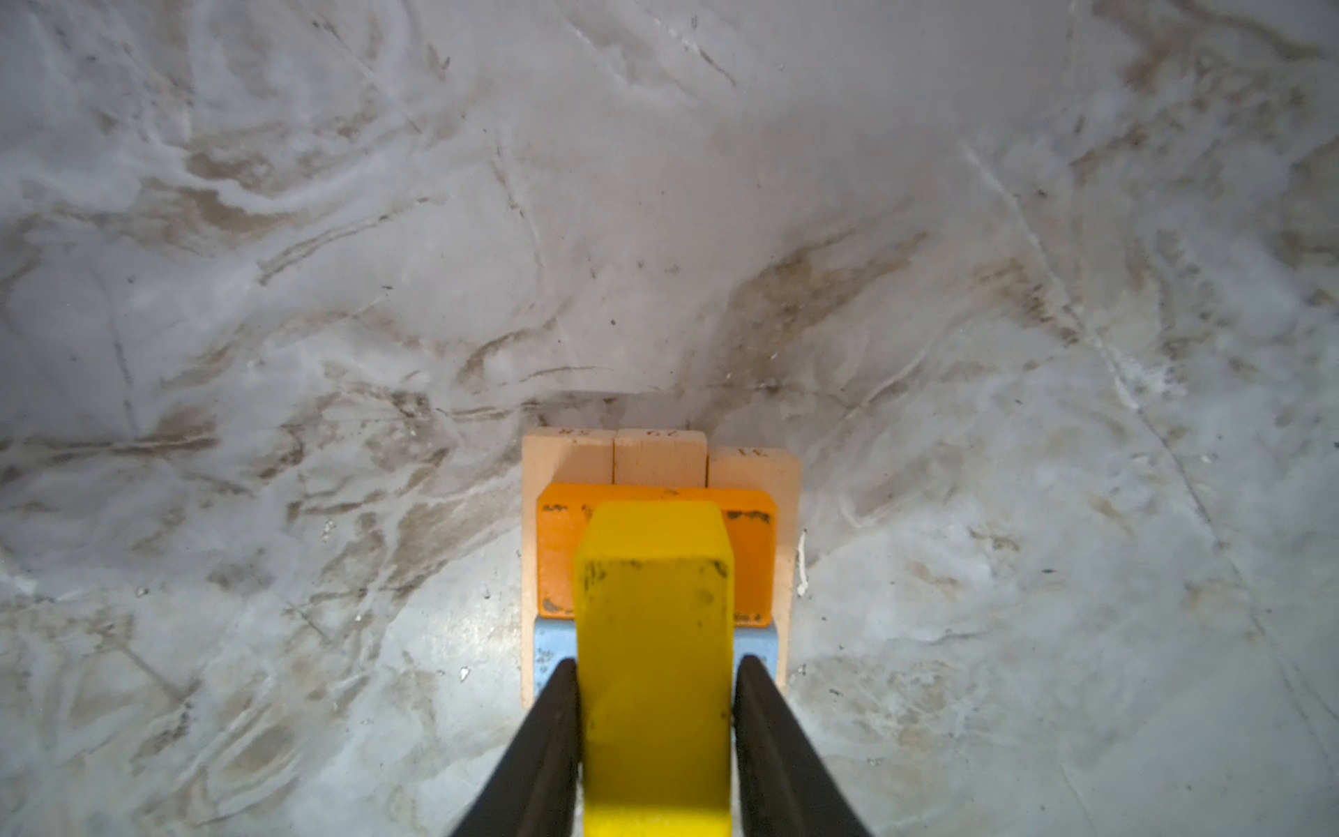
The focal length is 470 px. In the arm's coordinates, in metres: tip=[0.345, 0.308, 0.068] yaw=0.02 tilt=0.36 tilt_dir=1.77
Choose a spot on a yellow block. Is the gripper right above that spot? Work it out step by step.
Yellow block: at (656, 637)
Going straight down, the gripper lands at: (653, 687)
Offset right in the image ~ 0.001 m
Offset up in the image ~ 0.016 m
Image right, in the arm's axes = (cos(yaw), sin(yaw)) = (cos(0.02), sin(0.02)) = (1.000, 0.020)
Image up, in the arm's axes = (-sin(yaw), cos(yaw)) = (-0.020, 1.000)
Move = offset right * image right + offset up * image up = 0.001 * (1.000, 0.020) + 0.016 * (-0.020, 1.000) = (0.001, 0.016) m
New position = tip + move = (0.345, 0.308) + (0.001, 0.016) = (0.346, 0.324) m
Length of the move = sqrt(0.001**2 + 0.016**2) = 0.016 m
Lined up (within 0.02 m)? 0.016 < 0.02, so yes
